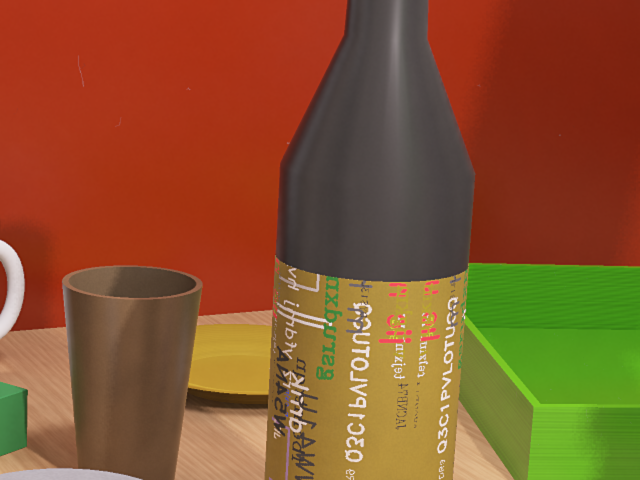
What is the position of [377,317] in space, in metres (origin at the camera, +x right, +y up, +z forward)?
(0.021, -0.029, 0.610)

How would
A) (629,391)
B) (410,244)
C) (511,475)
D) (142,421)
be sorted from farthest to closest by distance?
(629,391) > (511,475) > (142,421) > (410,244)

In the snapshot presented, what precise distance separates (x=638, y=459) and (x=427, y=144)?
28.4cm

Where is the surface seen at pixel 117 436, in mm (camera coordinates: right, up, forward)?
(-96, -94, 780)

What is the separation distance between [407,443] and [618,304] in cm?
53.0

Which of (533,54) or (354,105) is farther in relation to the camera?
(533,54)

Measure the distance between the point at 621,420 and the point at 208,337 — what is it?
30.6cm

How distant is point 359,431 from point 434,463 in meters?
0.04

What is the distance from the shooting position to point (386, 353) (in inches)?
24.13

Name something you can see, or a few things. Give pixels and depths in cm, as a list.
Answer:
- cup (130, 365): 76.9 cm

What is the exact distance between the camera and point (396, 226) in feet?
1.98

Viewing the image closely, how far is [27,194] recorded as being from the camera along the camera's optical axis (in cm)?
104.1

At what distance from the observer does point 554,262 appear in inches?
49.18

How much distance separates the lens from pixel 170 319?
0.77 metres

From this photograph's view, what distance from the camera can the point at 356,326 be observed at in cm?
61.1

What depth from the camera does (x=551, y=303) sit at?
1117 millimetres

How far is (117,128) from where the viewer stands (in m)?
1.06

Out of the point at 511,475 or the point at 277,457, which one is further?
the point at 511,475
